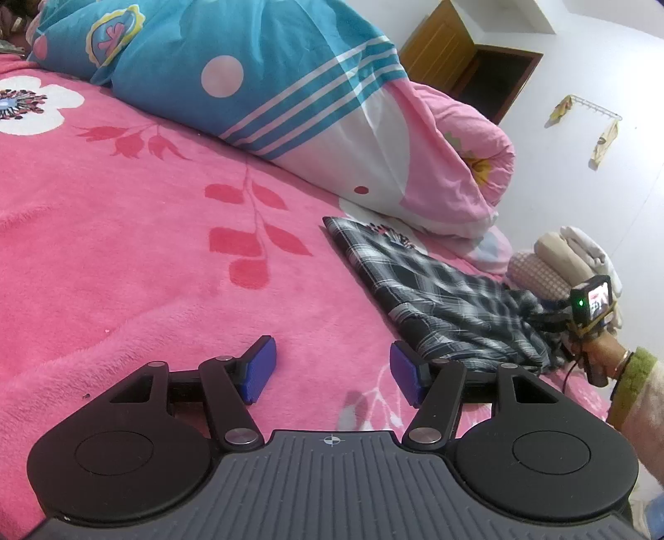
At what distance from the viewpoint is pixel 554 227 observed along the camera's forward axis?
4.669 ft

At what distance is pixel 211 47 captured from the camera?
0.301 metres

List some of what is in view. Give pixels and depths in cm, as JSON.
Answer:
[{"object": "rolled quilt", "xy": [257, 83], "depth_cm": 33.1}, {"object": "pink bedspread", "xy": [137, 232], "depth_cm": 16.9}]

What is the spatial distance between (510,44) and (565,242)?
2.543 m

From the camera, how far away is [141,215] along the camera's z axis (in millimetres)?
185

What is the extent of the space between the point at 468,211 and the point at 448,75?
2501 mm

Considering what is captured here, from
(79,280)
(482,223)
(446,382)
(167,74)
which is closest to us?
(446,382)

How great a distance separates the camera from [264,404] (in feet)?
0.424

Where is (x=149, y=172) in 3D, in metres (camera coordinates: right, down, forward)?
(-0.170, -0.093, 0.239)

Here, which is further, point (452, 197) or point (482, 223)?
point (482, 223)

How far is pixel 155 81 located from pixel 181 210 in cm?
27.0

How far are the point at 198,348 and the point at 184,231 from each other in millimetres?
103

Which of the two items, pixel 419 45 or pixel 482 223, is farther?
pixel 419 45

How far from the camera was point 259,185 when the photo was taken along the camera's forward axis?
36.2cm

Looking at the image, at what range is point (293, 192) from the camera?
41.2 cm

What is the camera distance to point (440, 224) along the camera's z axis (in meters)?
0.542

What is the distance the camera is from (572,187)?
135.2 centimetres

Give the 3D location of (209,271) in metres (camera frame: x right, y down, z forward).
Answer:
(-0.077, -0.001, 0.183)
